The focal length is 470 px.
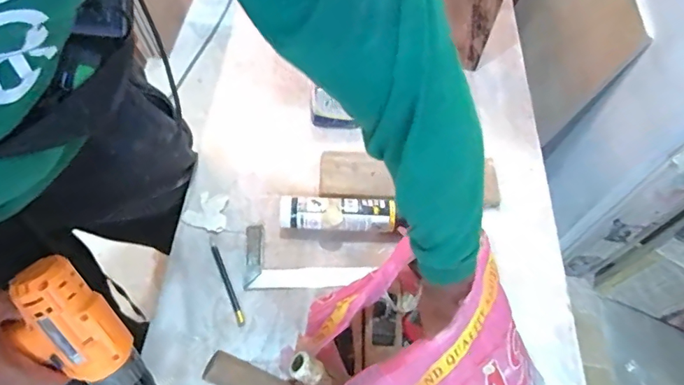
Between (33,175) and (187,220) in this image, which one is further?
(187,220)

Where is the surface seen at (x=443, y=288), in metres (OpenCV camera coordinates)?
(0.116, 0.109, 0.532)

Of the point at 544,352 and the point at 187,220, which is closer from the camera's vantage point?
the point at 544,352

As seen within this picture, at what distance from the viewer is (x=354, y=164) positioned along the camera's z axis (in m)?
0.783

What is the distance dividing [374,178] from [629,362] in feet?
2.999

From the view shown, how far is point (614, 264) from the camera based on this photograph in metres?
1.162

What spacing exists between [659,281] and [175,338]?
3.465 feet

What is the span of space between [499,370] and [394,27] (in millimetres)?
406

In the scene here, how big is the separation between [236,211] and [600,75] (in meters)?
0.882

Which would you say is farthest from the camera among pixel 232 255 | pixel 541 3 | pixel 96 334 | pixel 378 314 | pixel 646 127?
pixel 541 3

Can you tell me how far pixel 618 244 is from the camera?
3.560 ft

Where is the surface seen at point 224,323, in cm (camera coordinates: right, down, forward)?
(-16.4, 18.2, 65.2)

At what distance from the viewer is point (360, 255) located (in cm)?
71.4

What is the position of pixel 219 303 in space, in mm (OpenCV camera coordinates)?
(-173, 157, 665)

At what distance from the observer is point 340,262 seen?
70.8 cm

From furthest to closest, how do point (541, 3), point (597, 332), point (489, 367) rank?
point (541, 3) > point (597, 332) > point (489, 367)

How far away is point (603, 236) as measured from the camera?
1077mm

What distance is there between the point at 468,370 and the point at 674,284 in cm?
83.3

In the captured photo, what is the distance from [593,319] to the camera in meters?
1.220

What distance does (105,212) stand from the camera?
2.245ft

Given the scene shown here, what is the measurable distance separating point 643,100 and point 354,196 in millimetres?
660

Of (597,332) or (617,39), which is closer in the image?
(617,39)

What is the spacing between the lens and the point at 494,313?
1.741 feet
